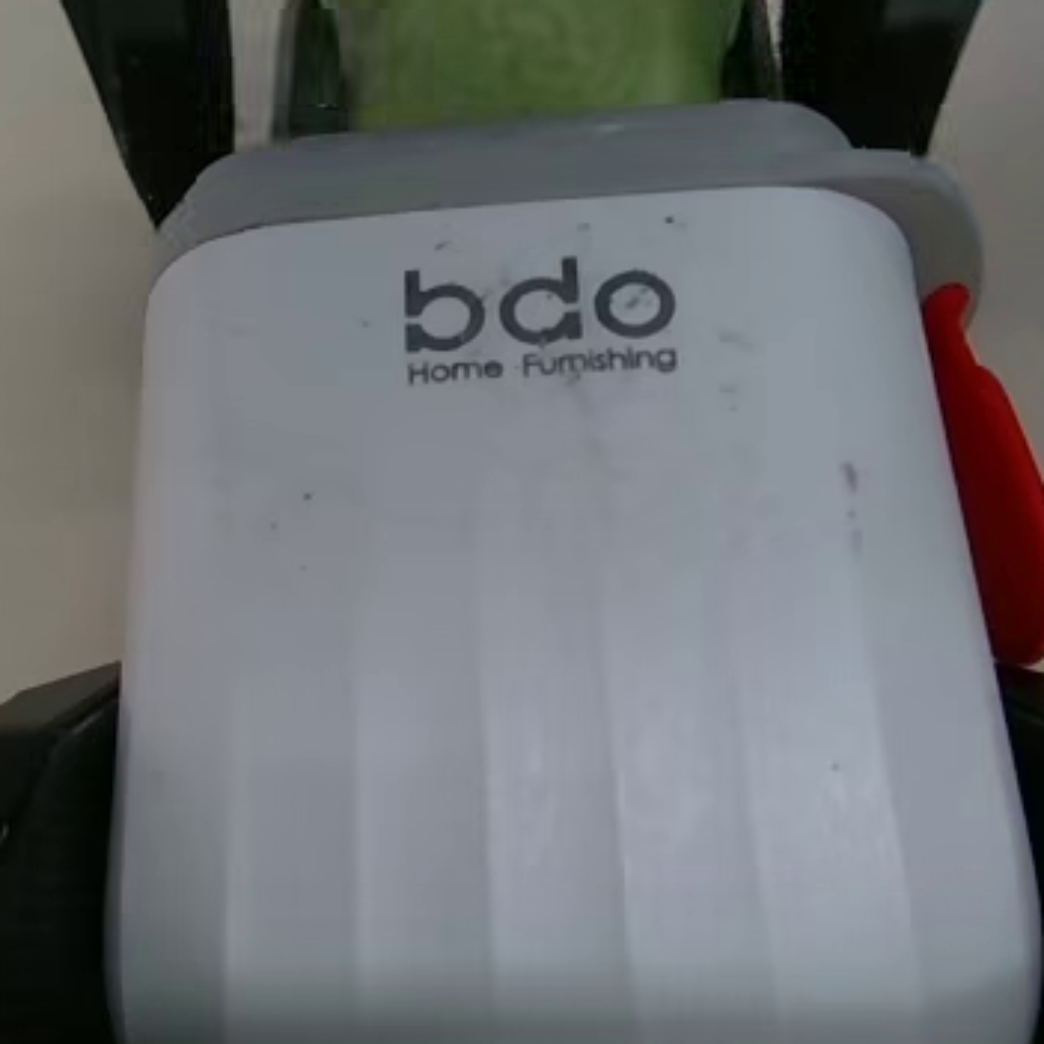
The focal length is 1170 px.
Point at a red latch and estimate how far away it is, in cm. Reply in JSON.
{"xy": [997, 495], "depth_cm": 8.9}
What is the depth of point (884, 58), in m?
0.097
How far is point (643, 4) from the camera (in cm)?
9.7
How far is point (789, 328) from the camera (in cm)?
7.9
